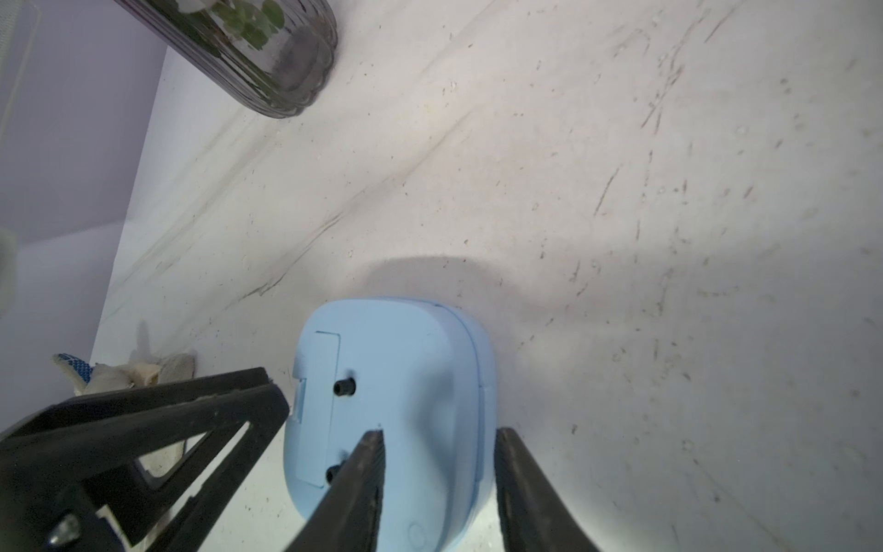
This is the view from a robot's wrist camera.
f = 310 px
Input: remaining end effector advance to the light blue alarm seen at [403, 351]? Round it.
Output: Around 1 in to go.
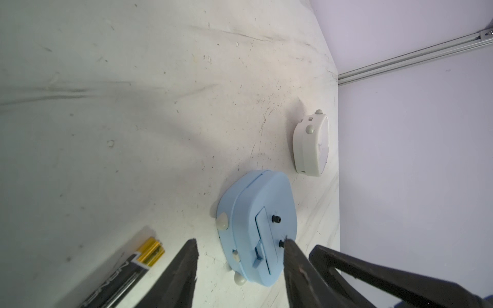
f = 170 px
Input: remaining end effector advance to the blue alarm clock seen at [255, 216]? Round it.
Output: Around 2 in to go.
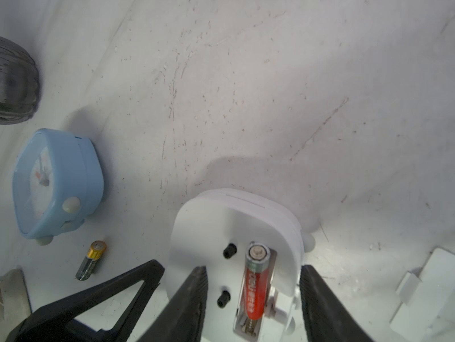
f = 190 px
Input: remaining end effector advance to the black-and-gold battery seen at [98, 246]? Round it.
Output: Around 3 in to go.
